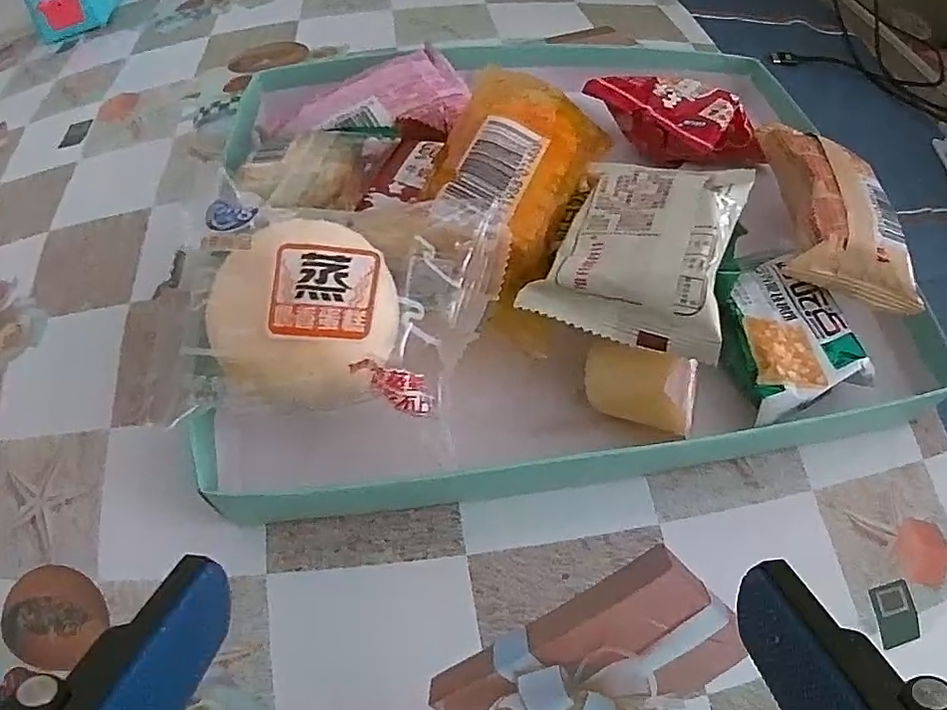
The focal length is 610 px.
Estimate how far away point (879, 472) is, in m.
0.212
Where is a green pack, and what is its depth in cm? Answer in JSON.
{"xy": [797, 333], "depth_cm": 20.8}
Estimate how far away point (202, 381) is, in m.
0.166
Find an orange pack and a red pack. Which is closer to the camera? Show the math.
Orange pack: at (518, 168), depth ≈ 19.9 cm
Red pack: at (673, 118), depth ≈ 25.5 cm
Compare the depths: 19.9 < 25.5
Answer: orange pack
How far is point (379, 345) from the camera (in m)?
0.158
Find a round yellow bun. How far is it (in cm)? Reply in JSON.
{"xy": [304, 323], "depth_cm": 15.7}
